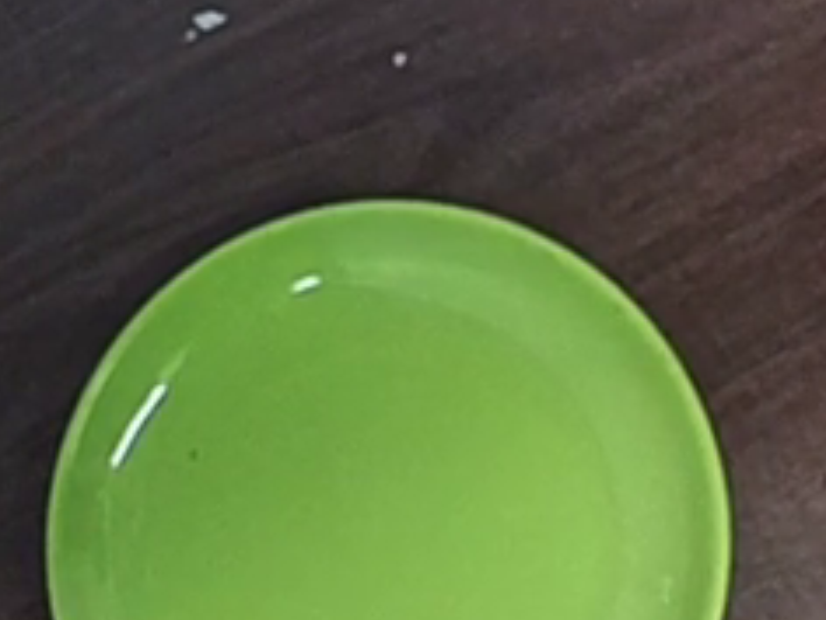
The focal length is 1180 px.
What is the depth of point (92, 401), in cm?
26.6
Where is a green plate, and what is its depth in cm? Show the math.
Location: (390, 499)
Edges: (50, 546), (729, 546)
Apparent size = 729 - 50 = 679 px
True size ≈ 15.1 cm
Depth = focal length * true size / apparent size = 1180 * 15.1 / 679 = 26.2 cm
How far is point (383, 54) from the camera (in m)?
0.297
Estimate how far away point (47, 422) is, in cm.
28.8
